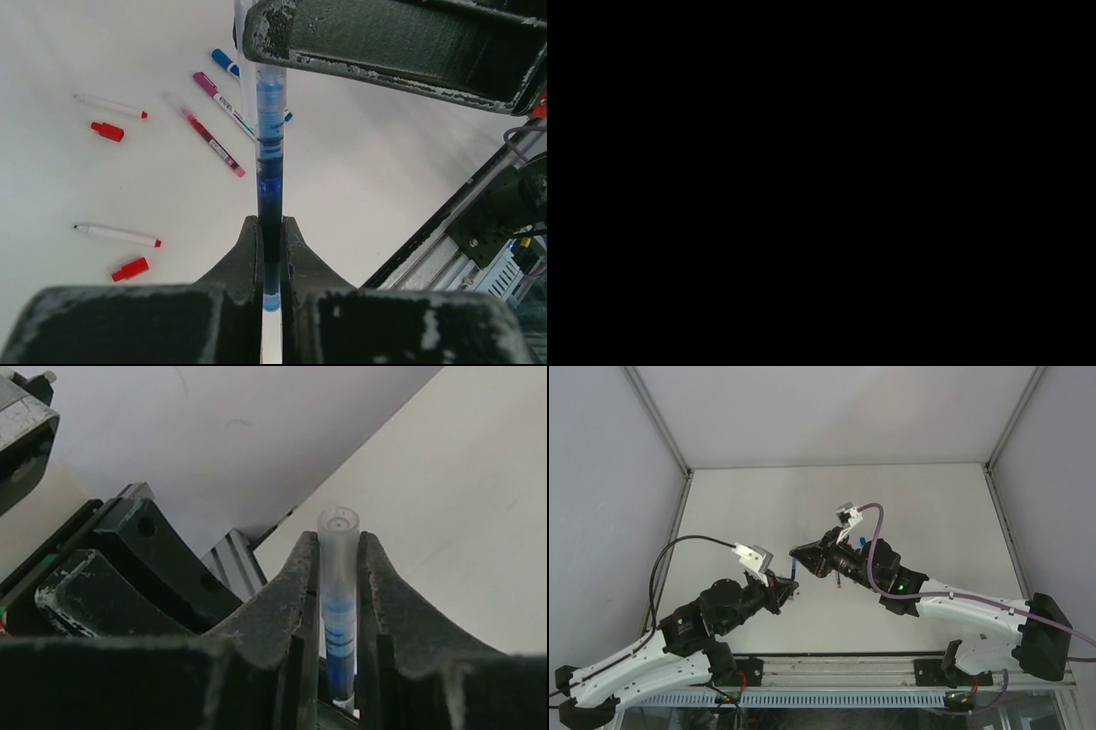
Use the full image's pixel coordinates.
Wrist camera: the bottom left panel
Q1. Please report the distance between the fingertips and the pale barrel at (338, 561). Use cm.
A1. 0.9 cm.

